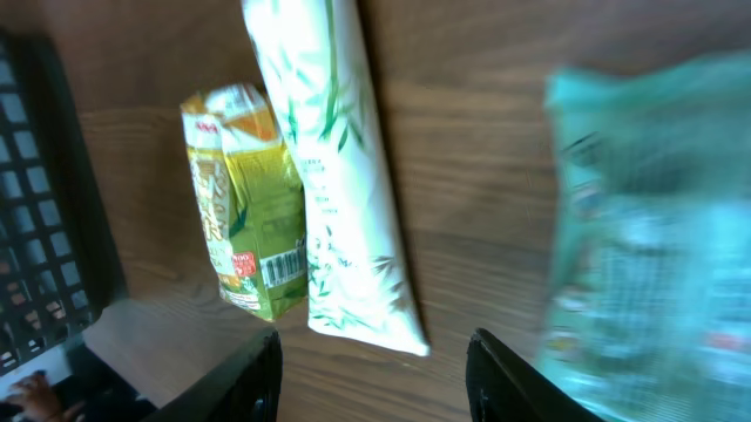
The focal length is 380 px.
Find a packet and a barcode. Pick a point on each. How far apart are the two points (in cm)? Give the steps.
Packet: pixel (247, 179), depth ≈ 21.4 cm
Barcode: pixel (285, 265), depth ≈ 23.1 cm
Difference in the image plane ≈ 5.4 cm
Depth difference = 23.1 − 21.4 = 1.7 cm
Distance = √(difference in the image plane² + depth difference²) = √(5.4² + 1.7²) = 5.7 cm
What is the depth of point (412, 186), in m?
0.191
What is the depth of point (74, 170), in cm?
43.0
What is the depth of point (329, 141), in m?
0.168
